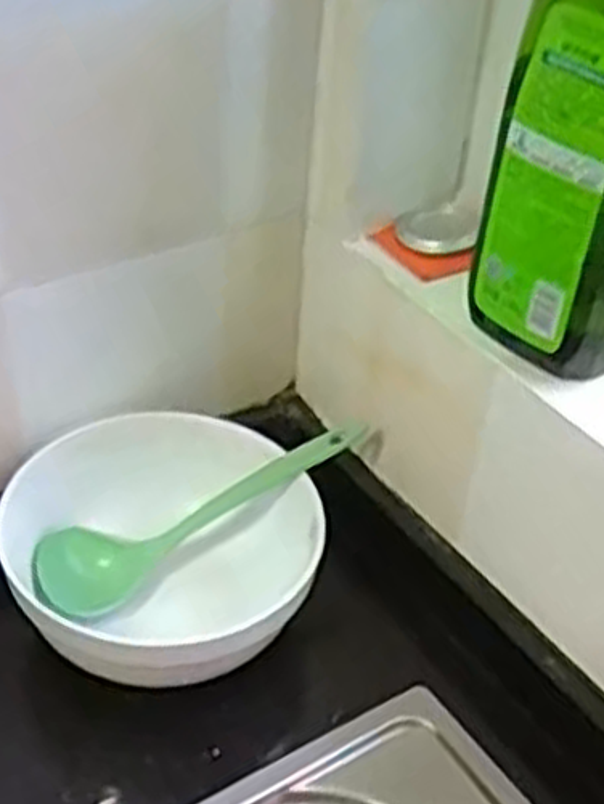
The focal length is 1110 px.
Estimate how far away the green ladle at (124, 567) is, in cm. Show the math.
Endpoints: (31, 561), (373, 437)
Real span ≈ 23.8 cm
Span in pixels = √((373 - 31)² + (561 - 437)²) = 364 px
Distance = focal length × real span / span in pixels = 1110 × 23.8 / 364 = 72.6 cm
